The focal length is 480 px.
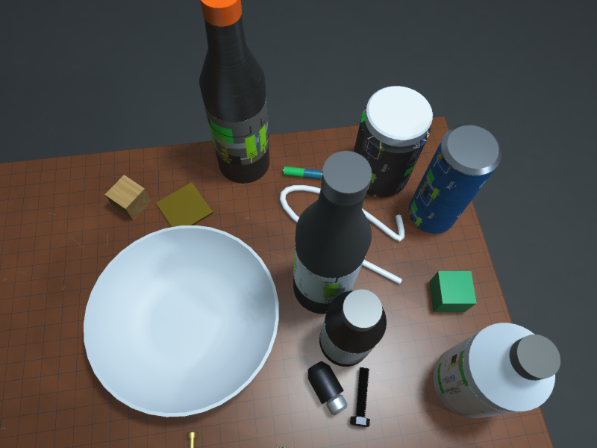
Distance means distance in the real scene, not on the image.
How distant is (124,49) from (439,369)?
1522 millimetres

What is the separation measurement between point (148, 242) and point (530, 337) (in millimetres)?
350

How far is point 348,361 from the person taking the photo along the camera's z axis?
1.451 feet

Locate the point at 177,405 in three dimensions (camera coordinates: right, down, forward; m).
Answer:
(-0.107, 0.160, 0.425)

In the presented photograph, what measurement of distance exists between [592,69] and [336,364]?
1.616 meters

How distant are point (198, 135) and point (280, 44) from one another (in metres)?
0.445

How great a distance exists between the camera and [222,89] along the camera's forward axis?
1.365 ft

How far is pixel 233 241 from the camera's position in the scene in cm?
48.3

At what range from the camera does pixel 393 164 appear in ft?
1.573

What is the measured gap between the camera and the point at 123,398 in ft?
1.369

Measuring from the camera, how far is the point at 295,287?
0.477 metres

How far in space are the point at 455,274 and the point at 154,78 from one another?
52.68 inches

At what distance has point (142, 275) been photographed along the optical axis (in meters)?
0.489

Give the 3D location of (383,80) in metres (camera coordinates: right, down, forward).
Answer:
(0.275, -0.467, 1.567)

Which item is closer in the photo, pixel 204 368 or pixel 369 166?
pixel 369 166

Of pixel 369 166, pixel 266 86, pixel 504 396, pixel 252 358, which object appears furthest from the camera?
pixel 266 86

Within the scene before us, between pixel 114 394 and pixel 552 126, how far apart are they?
4.968 feet

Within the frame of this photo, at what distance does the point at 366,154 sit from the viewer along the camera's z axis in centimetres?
48.6

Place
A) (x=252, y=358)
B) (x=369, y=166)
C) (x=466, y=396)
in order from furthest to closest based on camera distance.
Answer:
1. (x=252, y=358)
2. (x=466, y=396)
3. (x=369, y=166)

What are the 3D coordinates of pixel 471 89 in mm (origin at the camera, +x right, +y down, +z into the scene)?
(558, -433, 1559)

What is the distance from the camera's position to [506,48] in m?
1.636

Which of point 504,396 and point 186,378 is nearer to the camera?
point 504,396

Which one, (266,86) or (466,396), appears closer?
(466,396)
